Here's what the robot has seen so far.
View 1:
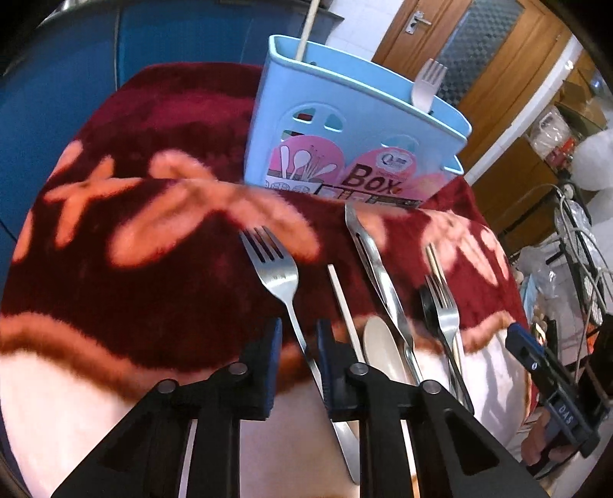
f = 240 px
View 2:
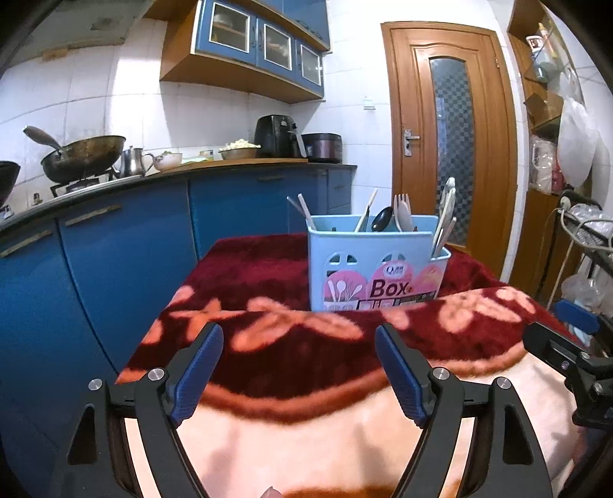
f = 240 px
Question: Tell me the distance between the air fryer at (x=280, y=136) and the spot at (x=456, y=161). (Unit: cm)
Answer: 108.5

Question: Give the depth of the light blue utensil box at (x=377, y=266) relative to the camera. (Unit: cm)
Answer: 26.0

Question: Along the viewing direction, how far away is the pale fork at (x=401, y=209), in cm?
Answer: 28.3

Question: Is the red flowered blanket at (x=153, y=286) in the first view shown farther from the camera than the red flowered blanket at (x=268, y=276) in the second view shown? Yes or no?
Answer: No

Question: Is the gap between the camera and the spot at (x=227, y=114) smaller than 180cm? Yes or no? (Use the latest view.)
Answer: Yes

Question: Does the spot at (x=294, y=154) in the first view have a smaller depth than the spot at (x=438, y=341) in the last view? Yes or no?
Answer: Yes

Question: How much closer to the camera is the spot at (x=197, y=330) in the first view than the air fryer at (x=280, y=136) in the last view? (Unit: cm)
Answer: 102.2

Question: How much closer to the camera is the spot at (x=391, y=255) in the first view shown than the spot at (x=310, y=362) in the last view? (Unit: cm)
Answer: 2.9

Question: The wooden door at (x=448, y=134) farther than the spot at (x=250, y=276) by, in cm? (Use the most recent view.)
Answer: 73.0

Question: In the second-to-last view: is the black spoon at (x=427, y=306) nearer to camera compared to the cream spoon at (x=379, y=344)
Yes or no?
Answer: No

